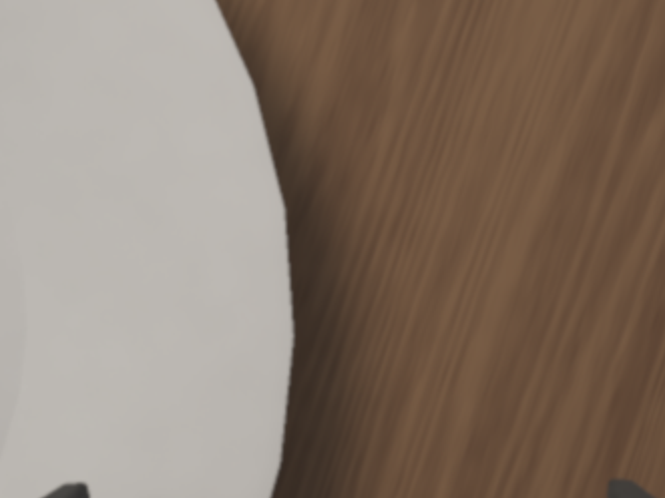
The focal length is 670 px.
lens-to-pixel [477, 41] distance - 0.145 m
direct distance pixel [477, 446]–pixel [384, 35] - 0.090 m
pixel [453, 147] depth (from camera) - 0.144 m
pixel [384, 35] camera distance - 0.147 m
